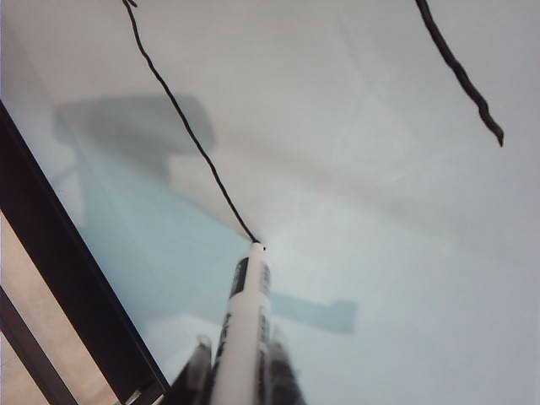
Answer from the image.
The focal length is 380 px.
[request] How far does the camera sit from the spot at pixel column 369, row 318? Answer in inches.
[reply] 6.5 inches
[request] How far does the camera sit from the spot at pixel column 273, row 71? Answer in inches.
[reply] 5.9 inches
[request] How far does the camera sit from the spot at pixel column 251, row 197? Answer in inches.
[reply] 7.1 inches
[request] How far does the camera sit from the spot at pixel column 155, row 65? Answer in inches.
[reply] 7.3 inches
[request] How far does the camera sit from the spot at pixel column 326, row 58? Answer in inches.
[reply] 5.4 inches
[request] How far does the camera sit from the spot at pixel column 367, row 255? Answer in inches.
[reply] 6.1 inches
